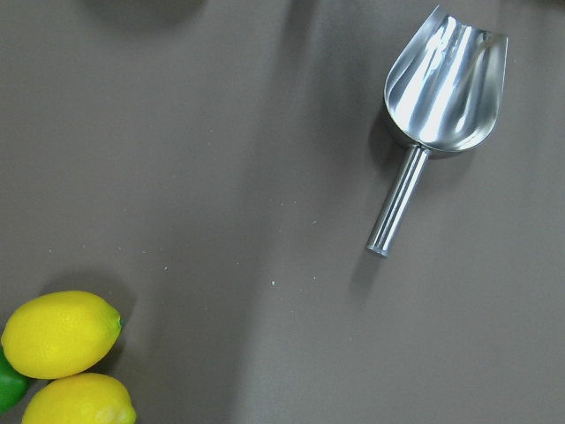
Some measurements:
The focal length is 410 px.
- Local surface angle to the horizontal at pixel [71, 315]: 33°
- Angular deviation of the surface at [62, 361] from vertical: 58°
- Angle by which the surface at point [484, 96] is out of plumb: 64°
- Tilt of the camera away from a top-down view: 5°
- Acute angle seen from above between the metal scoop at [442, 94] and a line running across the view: 63°
